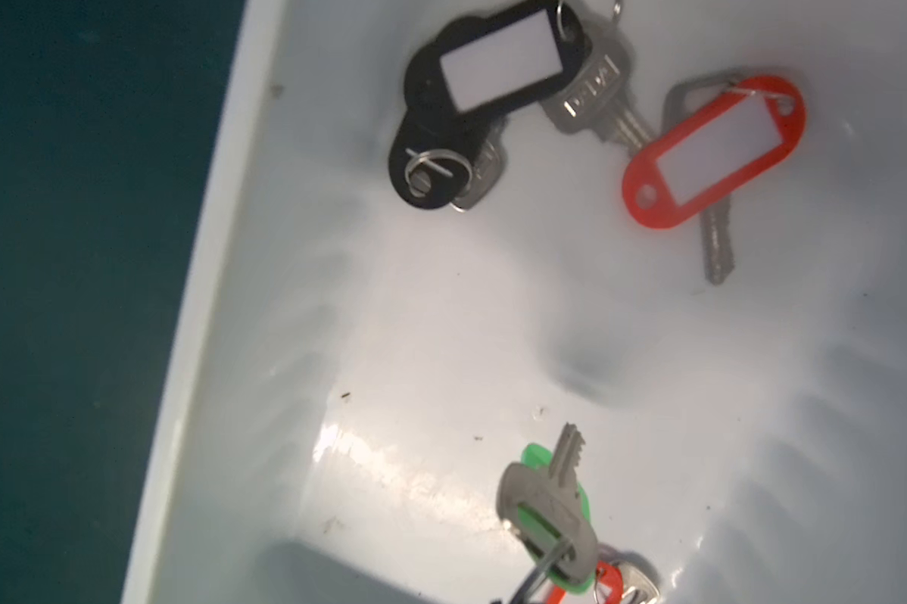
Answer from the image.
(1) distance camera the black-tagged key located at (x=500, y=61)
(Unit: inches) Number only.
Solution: 4.9
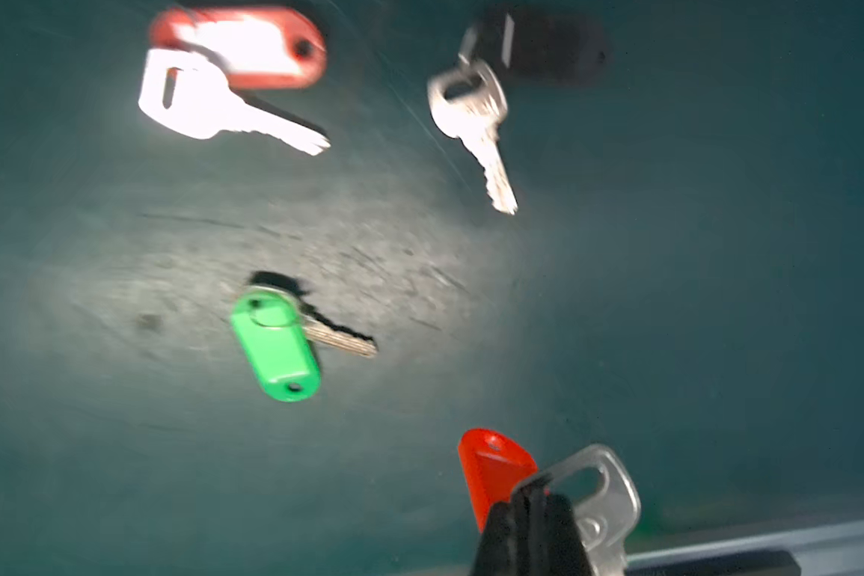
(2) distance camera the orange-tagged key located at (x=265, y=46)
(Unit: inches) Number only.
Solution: 6.3
